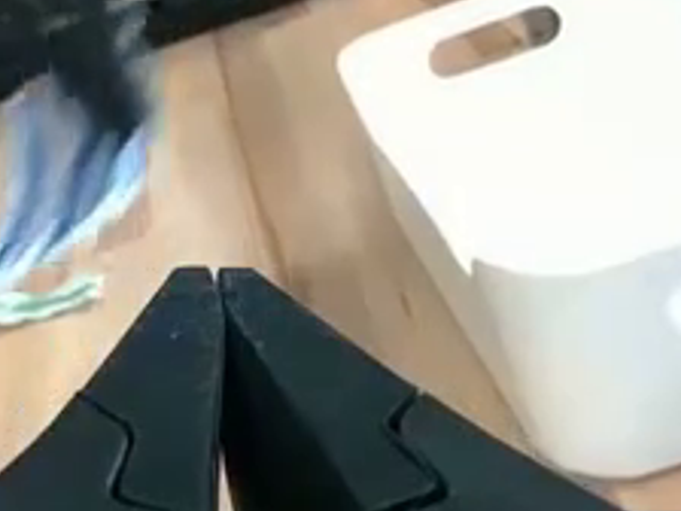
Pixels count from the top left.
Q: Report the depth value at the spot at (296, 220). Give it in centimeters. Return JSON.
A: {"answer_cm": 47.0}
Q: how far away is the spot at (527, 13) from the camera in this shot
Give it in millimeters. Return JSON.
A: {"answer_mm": 445}
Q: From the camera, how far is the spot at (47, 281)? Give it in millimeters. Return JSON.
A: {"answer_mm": 479}
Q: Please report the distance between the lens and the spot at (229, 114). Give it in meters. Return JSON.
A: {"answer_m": 0.595}
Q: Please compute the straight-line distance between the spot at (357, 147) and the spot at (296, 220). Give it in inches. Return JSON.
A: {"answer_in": 2.6}
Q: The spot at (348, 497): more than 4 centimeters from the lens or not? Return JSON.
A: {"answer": true}
